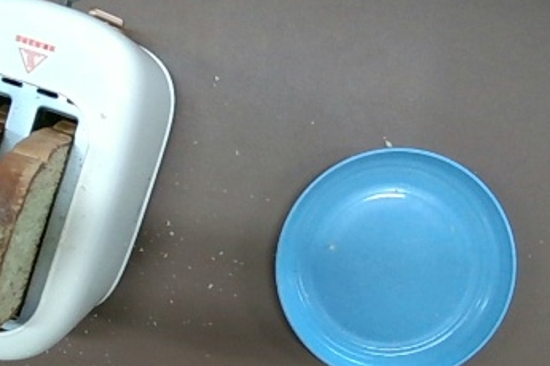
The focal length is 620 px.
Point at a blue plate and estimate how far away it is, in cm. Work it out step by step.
Location: (396, 245)
Endpoints: (276, 265), (515, 265)
Apparent size = 515 - 276 = 239 px
True size ~ 19.7 cm
Depth = focal length * true size / apparent size = 620 * 19.7 / 239 = 51.1 cm
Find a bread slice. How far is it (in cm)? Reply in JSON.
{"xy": [13, 212], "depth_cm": 29.2}
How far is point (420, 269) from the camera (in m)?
0.524
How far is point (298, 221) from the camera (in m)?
0.513
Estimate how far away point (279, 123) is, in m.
0.522
